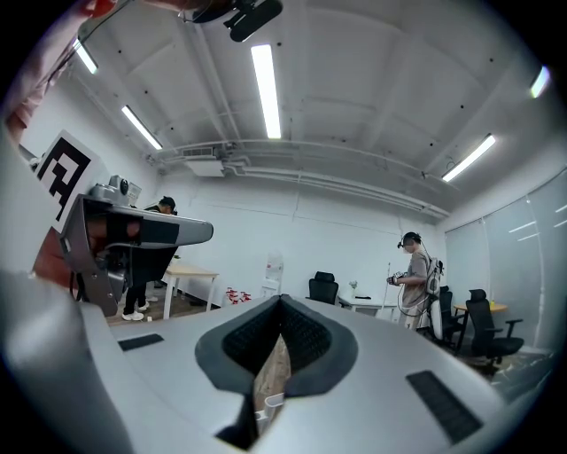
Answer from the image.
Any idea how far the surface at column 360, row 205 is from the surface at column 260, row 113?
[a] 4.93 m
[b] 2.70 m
b
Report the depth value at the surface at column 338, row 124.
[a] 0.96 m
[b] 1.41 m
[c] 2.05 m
c
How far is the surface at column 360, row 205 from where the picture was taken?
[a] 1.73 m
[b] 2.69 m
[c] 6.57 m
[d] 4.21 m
b
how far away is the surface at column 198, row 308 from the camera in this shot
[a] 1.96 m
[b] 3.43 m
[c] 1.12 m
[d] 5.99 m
a
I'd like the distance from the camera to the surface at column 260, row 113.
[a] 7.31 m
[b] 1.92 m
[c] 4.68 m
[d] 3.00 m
b
